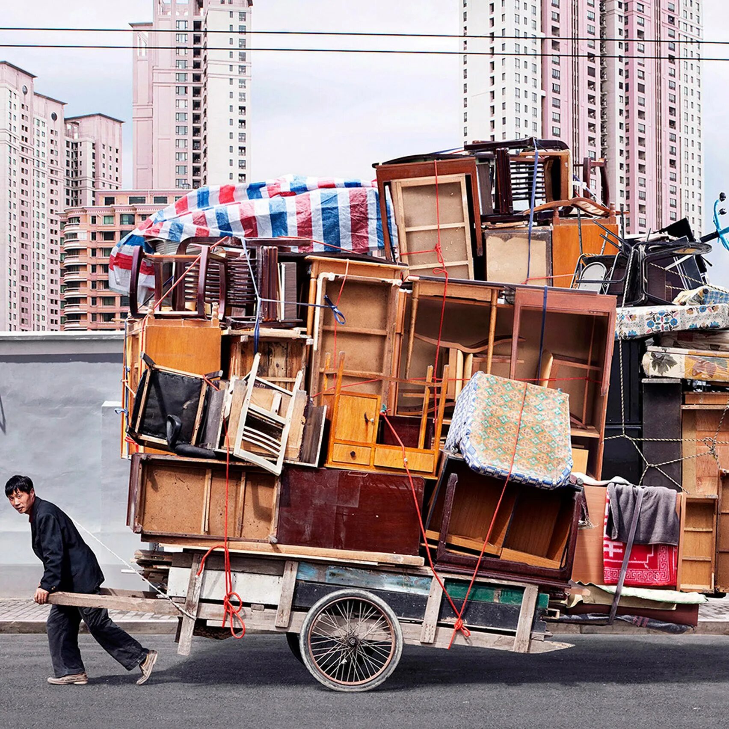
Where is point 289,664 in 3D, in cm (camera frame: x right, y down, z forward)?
(-67, 268, 861)

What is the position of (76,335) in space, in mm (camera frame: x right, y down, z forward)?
(-3812, -382, 12750)

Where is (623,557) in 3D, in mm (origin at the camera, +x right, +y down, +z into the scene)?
(2127, 1586, 7914)

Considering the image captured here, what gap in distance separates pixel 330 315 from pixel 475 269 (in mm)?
2567

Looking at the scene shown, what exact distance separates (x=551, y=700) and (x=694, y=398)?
12.8ft

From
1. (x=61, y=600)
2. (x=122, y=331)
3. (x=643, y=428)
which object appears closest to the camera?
(x=61, y=600)

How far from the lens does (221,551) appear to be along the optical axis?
746cm

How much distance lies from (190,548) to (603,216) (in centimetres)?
676

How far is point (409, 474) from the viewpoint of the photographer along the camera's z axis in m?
7.57

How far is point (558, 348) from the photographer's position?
9.61 metres

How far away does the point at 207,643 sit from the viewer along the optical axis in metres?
9.70

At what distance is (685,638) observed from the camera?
34.7 feet

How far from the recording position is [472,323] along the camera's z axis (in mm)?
9633

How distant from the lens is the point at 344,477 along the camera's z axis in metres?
7.51

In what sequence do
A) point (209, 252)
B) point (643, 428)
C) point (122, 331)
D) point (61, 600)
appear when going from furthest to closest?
point (122, 331) > point (643, 428) > point (209, 252) > point (61, 600)

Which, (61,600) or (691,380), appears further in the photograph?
(691,380)

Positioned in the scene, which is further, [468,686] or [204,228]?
[204,228]

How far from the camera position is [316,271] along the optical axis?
8.58m

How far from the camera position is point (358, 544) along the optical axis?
748cm

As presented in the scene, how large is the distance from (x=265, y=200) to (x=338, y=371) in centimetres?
472

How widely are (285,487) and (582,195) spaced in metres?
7.01

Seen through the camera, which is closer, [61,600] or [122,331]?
[61,600]

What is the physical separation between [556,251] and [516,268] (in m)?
0.62
